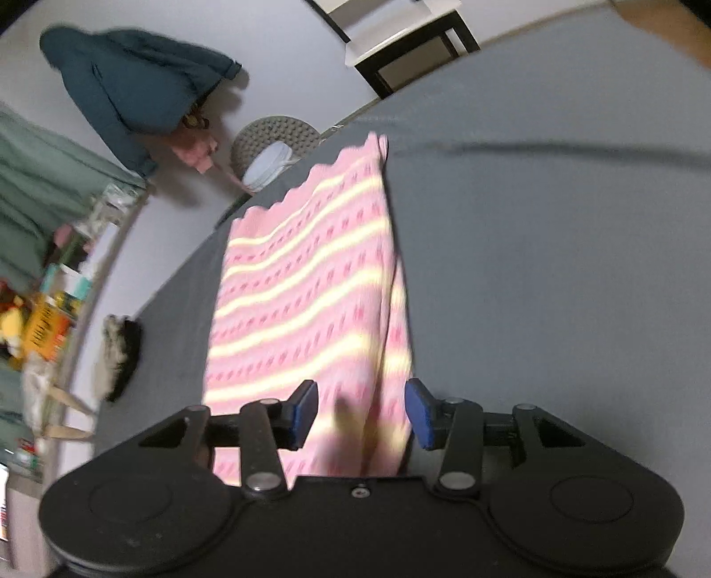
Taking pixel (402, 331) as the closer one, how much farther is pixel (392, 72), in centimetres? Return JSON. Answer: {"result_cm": 98.2}
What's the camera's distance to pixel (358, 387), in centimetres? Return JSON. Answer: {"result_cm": 19.9}
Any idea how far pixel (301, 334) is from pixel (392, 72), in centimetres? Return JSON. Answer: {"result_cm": 143.2}
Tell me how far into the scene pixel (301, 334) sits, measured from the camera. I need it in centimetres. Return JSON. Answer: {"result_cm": 26.1}
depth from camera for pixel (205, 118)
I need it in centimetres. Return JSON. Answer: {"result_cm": 125.2}
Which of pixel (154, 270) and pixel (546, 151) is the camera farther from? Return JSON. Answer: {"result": "pixel (154, 270)"}
